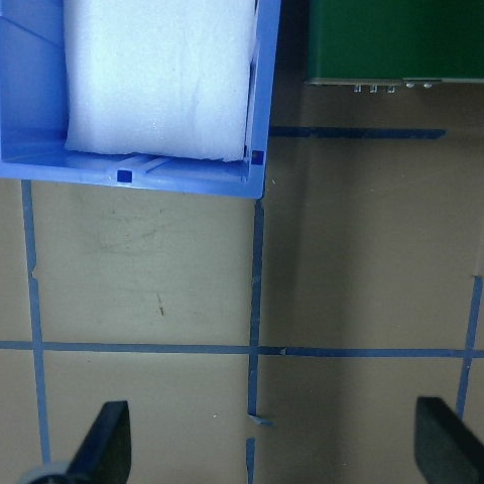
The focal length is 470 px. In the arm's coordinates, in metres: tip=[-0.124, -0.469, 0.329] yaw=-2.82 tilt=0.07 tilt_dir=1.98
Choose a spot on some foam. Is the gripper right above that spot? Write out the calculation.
Foam: at (159, 68)
Going straight down, the gripper lands at: (244, 238)
Gap right in the picture ≈ -0.074 m
Gap up in the picture ≈ 0.166 m
Picture right, in the arm's axes = (cos(yaw), sin(yaw)) = (cos(-2.82), sin(-2.82)) = (-0.949, -0.316)
Picture up, in the arm's axes = (-sin(yaw), cos(yaw)) = (0.316, -0.949)
Move = gap right × picture right + gap up × picture up = -0.074 × (-0.949, -0.316) + 0.166 × (0.316, -0.949) = (0.123, -0.134) m
Target = tip + move = (-0.124, -0.469) + (0.123, -0.134) = (-0.001, -0.603) m
Length of the move = √(0.123² + (-0.134)²) = 0.182 m
Lined up (within 0.02 m)? 0.182 ≥ 0.02, so no
